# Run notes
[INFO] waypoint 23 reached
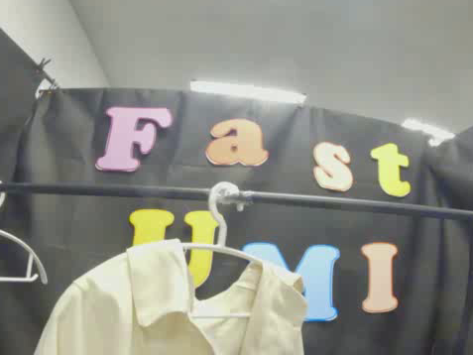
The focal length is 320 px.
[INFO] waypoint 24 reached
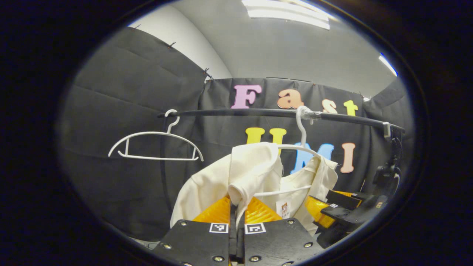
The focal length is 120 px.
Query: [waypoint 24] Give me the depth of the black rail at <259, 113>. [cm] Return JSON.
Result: {"result_cm": 27.0}
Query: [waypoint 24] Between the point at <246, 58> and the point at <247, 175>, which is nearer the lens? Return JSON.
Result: {"result": "point at <247, 175>"}
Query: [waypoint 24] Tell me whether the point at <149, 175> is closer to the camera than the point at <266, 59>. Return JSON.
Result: {"result": true}
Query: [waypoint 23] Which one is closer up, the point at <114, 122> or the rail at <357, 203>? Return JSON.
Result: {"result": "rail at <357, 203>"}
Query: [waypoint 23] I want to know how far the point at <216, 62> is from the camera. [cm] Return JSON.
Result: {"result_cm": 277.0}
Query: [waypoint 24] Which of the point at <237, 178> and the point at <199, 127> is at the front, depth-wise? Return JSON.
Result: {"result": "point at <237, 178>"}
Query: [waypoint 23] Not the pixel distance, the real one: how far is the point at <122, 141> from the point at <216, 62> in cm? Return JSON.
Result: {"result_cm": 182.5}
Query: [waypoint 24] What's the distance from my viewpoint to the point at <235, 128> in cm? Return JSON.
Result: {"result_cm": 103.8}
